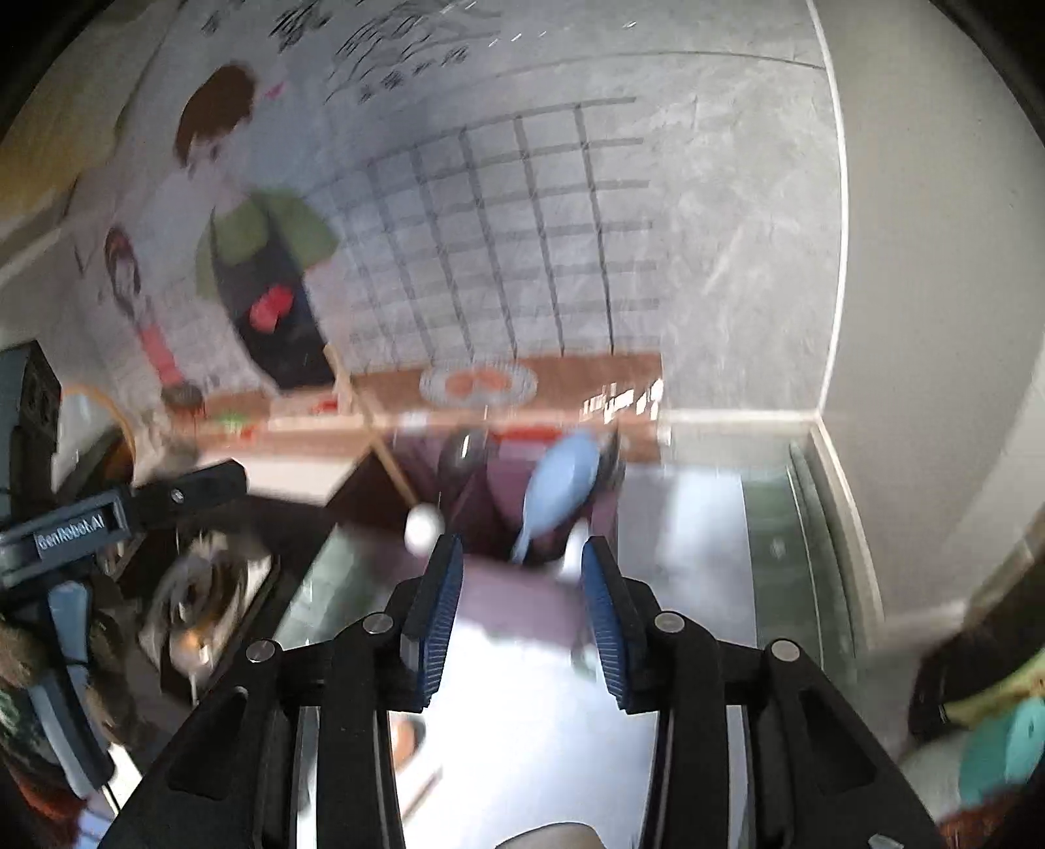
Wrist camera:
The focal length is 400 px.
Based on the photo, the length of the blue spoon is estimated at 7.4 centimeters.
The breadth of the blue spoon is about 3.0 centimeters.
